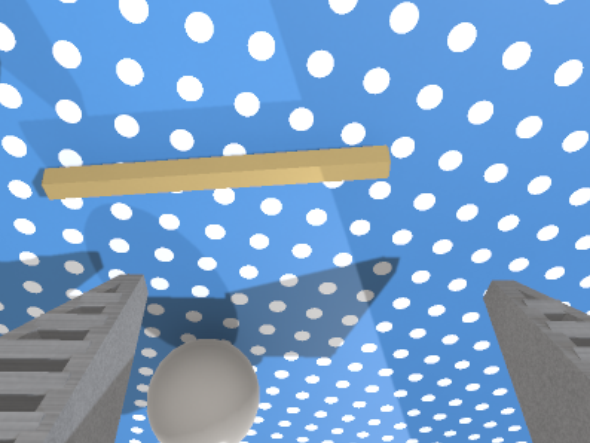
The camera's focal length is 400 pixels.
Could you tell me how far apart the spot at x=568, y=211 and the ball seen at x=202, y=399 really are? Reply in plain English.
Answer: Approximately 9.9 centimetres.
Looking at this photo, what's the depth of the spot at x=483, y=168? Reply in plain English.
Answer: 8.8 centimetres from the camera.
Measure the spot at x=483, y=168 to the spot at x=393, y=61, straight line. Reply in plain English.
Answer: They're about 3.2 centimetres apart.
depth from camera for the spot at x=394, y=201
Reply in plain English.
Answer: Approximately 9.3 centimetres.
